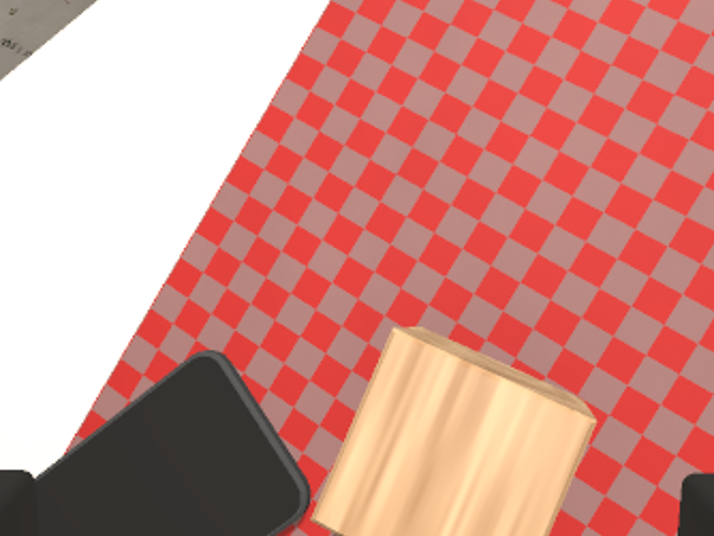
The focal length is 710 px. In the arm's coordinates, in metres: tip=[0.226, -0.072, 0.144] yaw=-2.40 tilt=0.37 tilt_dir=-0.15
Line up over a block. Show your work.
Block: pixel (456, 470)
Going straight down, the gripper lands at: (434, 436)
Error right in the image ≈ 0.006 m
Error up in the image ≈ -0.008 m
Image right, in the arm's axes = (cos(yaw), sin(yaw)) = (cos(-2.40), sin(-2.40)) = (-0.737, -0.675)
Image up, in the arm's axes = (-sin(yaw), cos(yaw)) = (0.675, -0.737)
Move = error right × image right + error up × image up = 0.006 × (-0.737, -0.675) + (-0.008) × (0.675, -0.737) = (-0.010, 0.002) m
Goal = tip + move = (0.226, -0.072) + (-0.010, 0.002) = (0.216, -0.070) m
Length of the move = √((-0.010)² + 0.002²) = 0.010 m
Already lined up (within 0.02 m)? 0.010 < 0.02, so yes
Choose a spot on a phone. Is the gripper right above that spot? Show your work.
Phone: pixel (148, 522)
Going straight down, the gripper lands at: (434, 436)
Error right in the image ≈ -0.118 m
Error up in the image ≈ -0.045 m
Image right, in the arm's axes = (cos(yaw), sin(yaw)) = (cos(-2.40), sin(-2.40)) = (-0.737, -0.675)
Image up, in the arm's axes = (-sin(yaw), cos(yaw)) = (0.675, -0.737)
Move = error right × image right + error up × image up = -0.118 × (-0.737, -0.675) + (-0.045) × (0.675, -0.737) = (0.057, 0.113) m
Goal = tip + move = (0.226, -0.072) + (0.057, 0.113) = (0.283, 0.041) m
Length of the move = √(0.057² + 0.113²) = 0.127 m
Lined up (within 0.02 m)? 0.127 ≥ 0.02, so no
